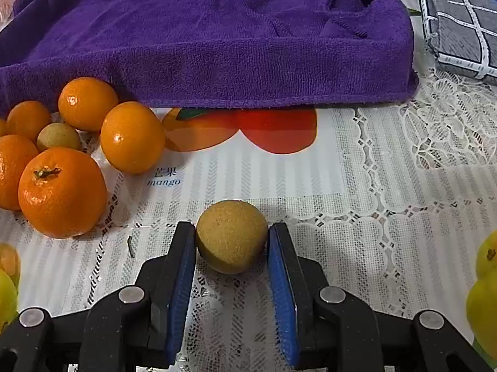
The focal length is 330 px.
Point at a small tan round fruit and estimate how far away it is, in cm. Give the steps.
Position in the image: (232, 228)
Endpoints: (210, 264), (250, 204)
Size in the image = sqrt((250 - 210)^2 + (264 - 204)^2) = 72 px
Real size ≈ 2.6 cm
Depth = focal length * real size / size in the image = 330 * 2.6 / 72 = 11.9 cm
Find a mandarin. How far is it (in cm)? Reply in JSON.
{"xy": [62, 186], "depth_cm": 12.1}
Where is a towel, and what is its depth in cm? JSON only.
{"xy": [258, 22], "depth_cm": 22.1}
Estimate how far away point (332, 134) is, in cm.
15.7
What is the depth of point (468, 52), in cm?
15.6
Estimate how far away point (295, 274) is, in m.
0.08
